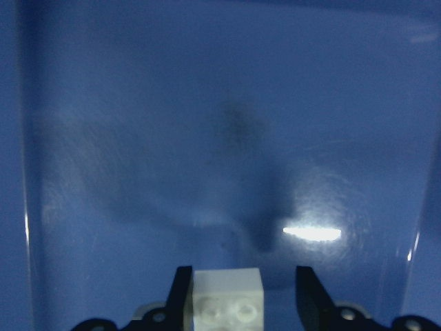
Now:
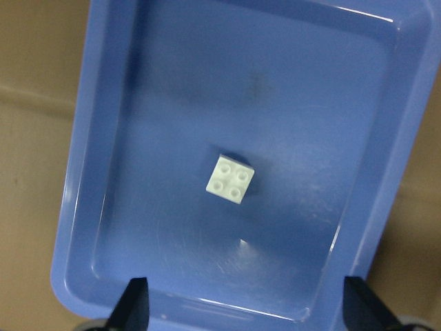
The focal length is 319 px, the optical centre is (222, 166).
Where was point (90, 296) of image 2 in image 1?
out of view
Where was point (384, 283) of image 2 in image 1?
out of view
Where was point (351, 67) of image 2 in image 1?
[387, 69]
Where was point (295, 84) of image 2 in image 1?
[300, 111]
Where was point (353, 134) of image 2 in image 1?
[404, 174]
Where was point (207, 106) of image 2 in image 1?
[164, 169]
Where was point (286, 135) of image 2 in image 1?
[299, 192]
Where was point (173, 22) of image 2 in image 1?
[83, 44]
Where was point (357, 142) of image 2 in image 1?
[411, 184]
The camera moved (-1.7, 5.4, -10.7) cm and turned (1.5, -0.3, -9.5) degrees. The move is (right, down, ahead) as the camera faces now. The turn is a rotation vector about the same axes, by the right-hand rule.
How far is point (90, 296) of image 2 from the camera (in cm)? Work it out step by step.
In image 1: out of view, so can't triangulate
Depth by eye ≈ 28.8 cm
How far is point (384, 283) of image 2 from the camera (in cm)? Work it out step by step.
In image 1: out of view, so can't triangulate
Depth by eye ≈ 30.8 cm
